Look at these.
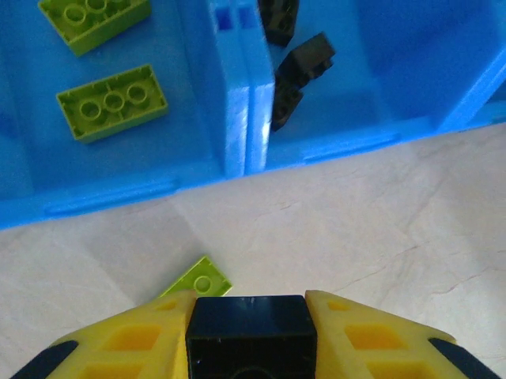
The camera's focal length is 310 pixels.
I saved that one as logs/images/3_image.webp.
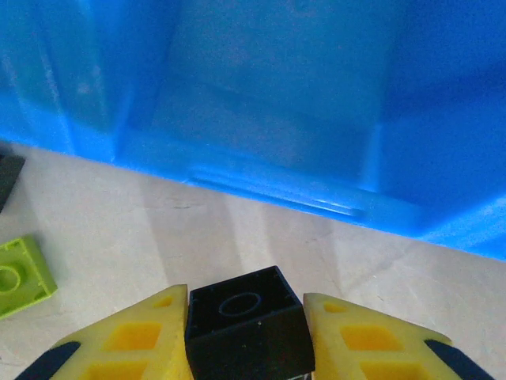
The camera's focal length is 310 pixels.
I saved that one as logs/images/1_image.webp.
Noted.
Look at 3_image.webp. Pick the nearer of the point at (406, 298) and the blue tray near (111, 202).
Measured from the camera, the closer of the point at (406, 298) and the blue tray near (111, 202) is the blue tray near (111, 202).
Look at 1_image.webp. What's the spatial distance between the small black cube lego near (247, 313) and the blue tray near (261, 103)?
The 3D distance between the small black cube lego near (247, 313) and the blue tray near (261, 103) comes to 12.5 cm.
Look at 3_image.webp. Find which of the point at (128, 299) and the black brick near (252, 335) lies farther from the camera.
Comparing the point at (128, 299) with the black brick near (252, 335), the object at greater depth is the point at (128, 299).
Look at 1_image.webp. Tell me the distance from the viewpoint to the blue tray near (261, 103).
As far as I can tell, the blue tray near (261, 103) is 17.3 cm from the camera.
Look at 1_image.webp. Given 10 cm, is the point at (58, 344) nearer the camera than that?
yes
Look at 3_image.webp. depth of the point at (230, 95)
Along the camera's viewing axis, the point at (230, 95) is 13.5 cm out.
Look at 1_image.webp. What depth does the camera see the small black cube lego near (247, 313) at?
The small black cube lego near (247, 313) has a depth from the camera of 7.6 cm.
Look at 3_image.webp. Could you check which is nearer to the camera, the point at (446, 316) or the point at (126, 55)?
From the camera's viewpoint, the closer of the point at (446, 316) and the point at (126, 55) is the point at (126, 55).
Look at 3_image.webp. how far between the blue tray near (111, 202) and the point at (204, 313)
The direct distance between the blue tray near (111, 202) and the point at (204, 313) works out to 13.0 cm.
